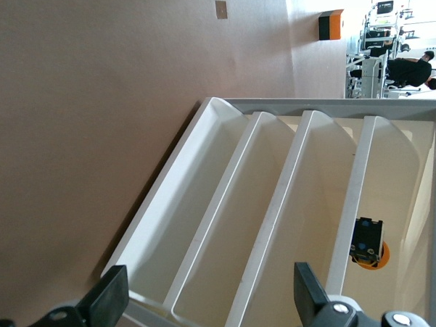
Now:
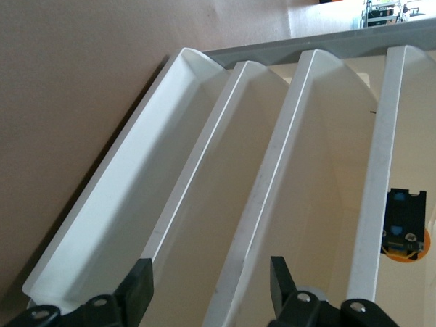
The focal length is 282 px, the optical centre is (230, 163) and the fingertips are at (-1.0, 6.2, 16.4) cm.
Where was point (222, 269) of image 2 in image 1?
[245, 268]
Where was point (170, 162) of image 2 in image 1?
[198, 186]
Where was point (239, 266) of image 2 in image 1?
[257, 266]
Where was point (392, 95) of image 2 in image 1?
[364, 153]
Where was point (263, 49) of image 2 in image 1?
[274, 104]
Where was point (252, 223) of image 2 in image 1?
[266, 237]
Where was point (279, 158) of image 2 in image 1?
[285, 192]
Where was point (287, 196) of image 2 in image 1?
[289, 218]
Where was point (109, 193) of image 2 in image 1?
[157, 209]
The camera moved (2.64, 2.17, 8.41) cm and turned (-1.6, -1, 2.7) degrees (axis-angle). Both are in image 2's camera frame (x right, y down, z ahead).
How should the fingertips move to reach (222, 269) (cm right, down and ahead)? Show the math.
Match in image 1: (245, 268)
Lens distortion: small
Without the rotation = (245, 268) rotated by (1.6, 1, -2.7) degrees = (254, 258)
Parallax in x = 254 - 222 = 32 px
Pixels from centre = 254 - 230 = 24 px
Depth = (focal length × move right - pixels from centre × move ahead) / parallax = (282 × 2.64 - 24 × 8.41) / 32 = (744.48 - 201.84) / 32 = 542.64 / 32 = 17.0 cm
Right of the camera = (x - centre x) × depth / focal length = (222 - 230) × 17.0 / 282 = -0.5 cm
Down from the camera = (y - centre y) × depth / focal length = (269 - 163) × 17.0 / 282 = 6.4 cm
From the fingertips = (right, down, depth) - fingertips = (-0.5, 6.4, 17.0) - (-1.0, 6.2, 16.4) = (0.5, 0.2, 0.6) cm
If I closed now, would that point be between the fingertips? yes
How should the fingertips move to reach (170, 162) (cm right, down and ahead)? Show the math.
Match in image 1: (198, 186)
Lens distortion: small
Without the rotation = (198, 186) rotated by (1.6, 1, -2.7) degrees = (204, 179)
Parallax in x = 204 - 170 = 34 px
Pixels from centre = 204 - 230 = -26 px
Depth = (focal length × move right - pixels from centre × move ahead) / parallax = (282 × 2.64 - (-26) × 8.41) / 34 = (744.48 - (-218.66)) / 34 = 963.14 / 34 = 28.3 cm
Right of the camera = (x - centre x) × depth / focal length = (170 - 230) × 28.3 / 282 = -6.0 cm
Down from the camera = (y - centre y) × depth / focal length = (162 - 163) × 28.3 / 282 = -0.1 cm
From the fingertips = (right, down, depth) - fingertips = (-6.0, -0.1, 28.3) - (-1.0, 6.2, 16.4) = (-5.0, -6.3, 11.9) cm
If I closed now, would that point be between the fingertips? no
